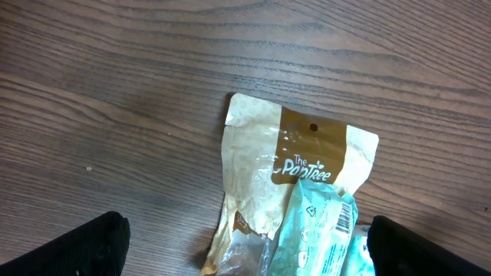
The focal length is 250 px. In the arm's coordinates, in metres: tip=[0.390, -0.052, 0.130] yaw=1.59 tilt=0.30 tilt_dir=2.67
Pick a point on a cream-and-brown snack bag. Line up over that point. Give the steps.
Cream-and-brown snack bag: pixel (285, 146)
Where the gripper would land: (225, 155)
Error right in the picture: about 0.048 m
Error up in the picture: about 0.008 m
Picture right, in the arm's axes = (cos(yaw), sin(yaw)) = (cos(1.59), sin(1.59)) = (-0.019, 1.000)
Picture up, in the arm's axes = (-sin(yaw), cos(yaw)) = (-1.000, -0.019)
Move = error right * picture right + error up * picture up = 0.048 * (-0.019, 1.000) + 0.008 * (-1.000, -0.019) = (-0.009, 0.048) m
Target = tip + move = (0.390, -0.052) + (-0.009, 0.048) = (0.381, -0.004) m
Distance to move = sqrt((-0.009)^2 + 0.048^2) = 0.049 m
Lined up before the move (within 0.02 m)? 0.049 >= 0.02, so no
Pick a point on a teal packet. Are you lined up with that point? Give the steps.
Teal packet: pixel (321, 217)
Where the gripper would land: (225, 155)
Error right in the picture: about 0.076 m
Error up in the picture: about -0.048 m
Picture right, in the arm's axes = (cos(yaw), sin(yaw)) = (cos(1.59), sin(1.59)) = (-0.019, 1.000)
Picture up, in the arm's axes = (-sin(yaw), cos(yaw)) = (-1.000, -0.019)
Move = error right * picture right + error up * picture up = 0.076 * (-0.019, 1.000) + (-0.048) * (-1.000, -0.019) = (0.047, 0.077) m
Target = tip + move = (0.390, -0.052) + (0.047, 0.077) = (0.437, 0.025) m
Distance to move = sqrt(0.047^2 + 0.077^2) = 0.090 m
Lined up (within 0.02 m)? 0.090 >= 0.02, so no
